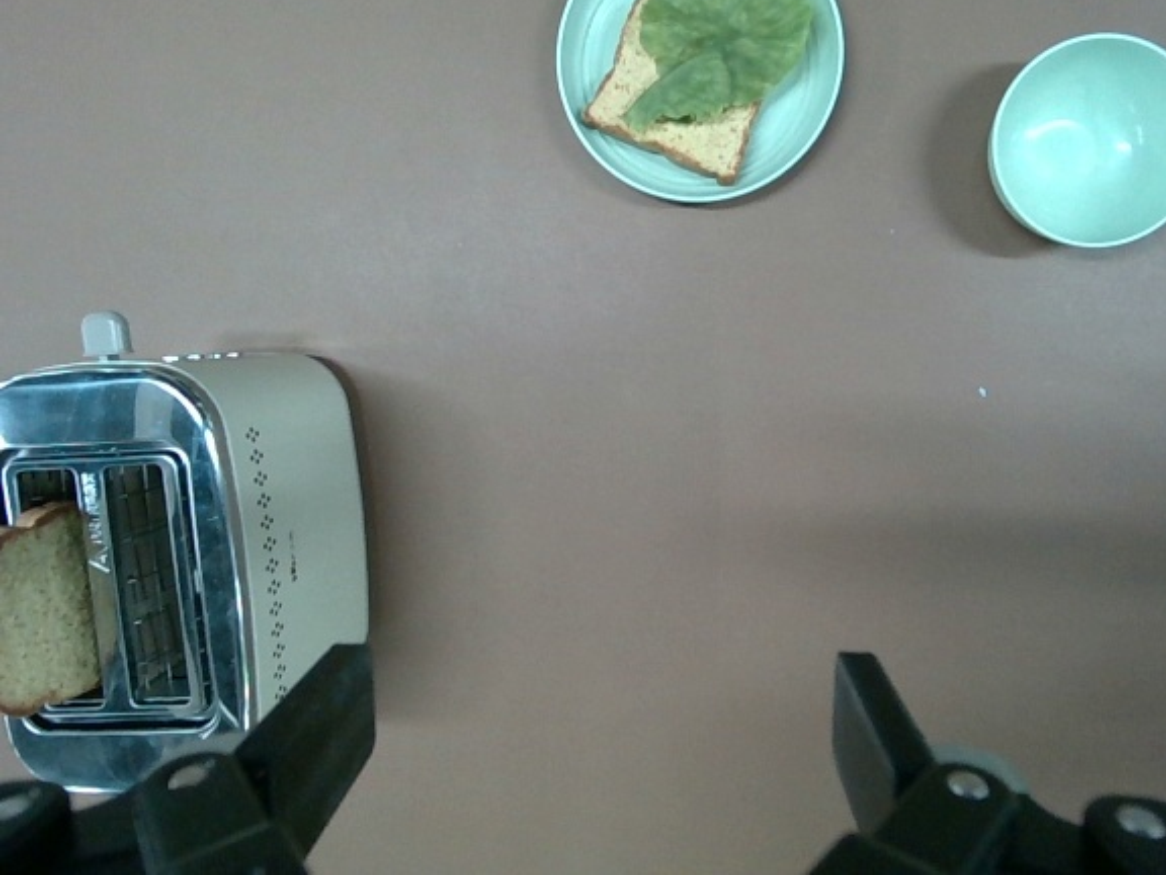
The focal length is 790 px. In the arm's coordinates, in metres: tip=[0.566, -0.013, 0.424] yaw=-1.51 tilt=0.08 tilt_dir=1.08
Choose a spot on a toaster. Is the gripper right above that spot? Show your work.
Toaster: at (209, 468)
Going straight down, the gripper lands at: (679, 453)
Gap right in the image ≈ -0.255 m
Gap up in the image ≈ 0.014 m
Image right, in the arm's axes = (cos(yaw), sin(yaw)) = (cos(-1.51), sin(-1.51)) = (0.061, -0.998)
Image up, in the arm's axes = (-sin(yaw), cos(yaw)) = (0.998, 0.061)
Move = gap right × image right + gap up × image up = -0.255 × (0.061, -0.998) + 0.014 × (0.998, 0.061) = (-0.002, 0.255) m
New position = tip + move = (0.566, -0.013) + (-0.002, 0.255) = (0.564, 0.242) m
Length of the move = √((-0.002)² + 0.255²) = 0.255 m
Lined up (within 0.02 m)? 0.255 ≥ 0.02, so no
